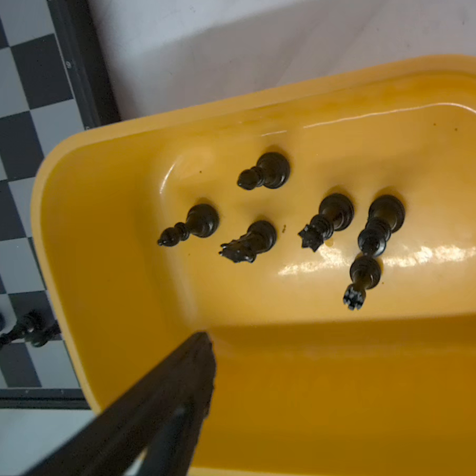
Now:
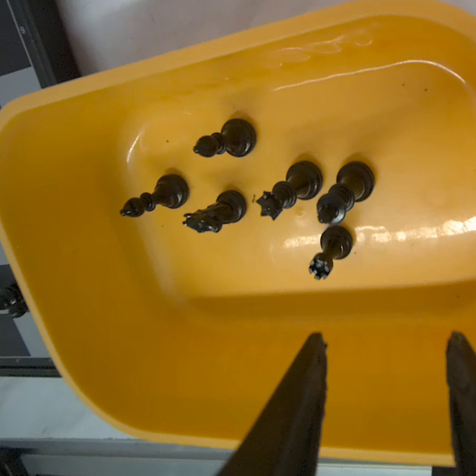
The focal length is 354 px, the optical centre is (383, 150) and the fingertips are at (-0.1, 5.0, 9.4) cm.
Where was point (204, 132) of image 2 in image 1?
[243, 166]
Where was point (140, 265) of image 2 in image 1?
[166, 293]
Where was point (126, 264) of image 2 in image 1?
[153, 292]
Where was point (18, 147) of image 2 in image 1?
[66, 181]
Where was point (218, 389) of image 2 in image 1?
[245, 421]
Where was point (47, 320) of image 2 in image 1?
[81, 350]
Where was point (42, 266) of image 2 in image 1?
[80, 296]
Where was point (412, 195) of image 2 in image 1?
[440, 228]
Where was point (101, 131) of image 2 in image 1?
[137, 163]
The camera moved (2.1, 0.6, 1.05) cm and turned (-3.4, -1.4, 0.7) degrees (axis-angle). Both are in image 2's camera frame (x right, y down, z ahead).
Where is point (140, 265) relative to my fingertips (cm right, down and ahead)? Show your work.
Same point in image 1: (166, 293)
Lens distortion: small
With the camera's turn undone = (166, 293) rotated by (3.4, 1.4, -0.7) degrees = (184, 270)
Disparity in x = 184 - 140 = 44 px
Pixels from centre = 184 - 383 = -199 px
Depth = (focal length · move right - pixels from centre · move ahead) / disparity = (354 · 2.1 - (-199) · 1.05) / 44 = (743.4 - (-208.95)) / 44 = 952.35 / 44 = 21.6 cm
Right of the camera ≈ -14.8 cm
Down from the camera ≈ 6.6 cm
Offset = (right, down, depth) - fingertips = (-14.8, 6.6, 21.6) - (-0.1, 5.0, 9.4) = (-14.7, 1.6, 12.2) cm
Between the fingers? no
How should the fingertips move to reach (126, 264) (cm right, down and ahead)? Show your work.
Same point in image 1: (153, 292)
Lens distortion: small
With the camera's turn undone = (153, 292) rotated by (3.4, 1.4, -0.7) degrees = (171, 269)
Disparity in x = 171 - 126 = 45 px
Pixels from centre = 171 - 383 = -212 px
Depth = (focal length · move right - pixels from centre · move ahead) / disparity = (354 · 2.1 - (-212) · 1.05) / 45 = (743.4 - (-222.6)) / 45 = 966 / 45 = 21.5 cm
Right of the camera ≈ -15.6 cm
Down from the camera ≈ 6.5 cm
Offset = (right, down, depth) - fingertips = (-15.6, 6.5, 21.5) - (-0.1, 5.0, 9.4) = (-15.5, 1.5, 12.1) cm
Between the fingers? no
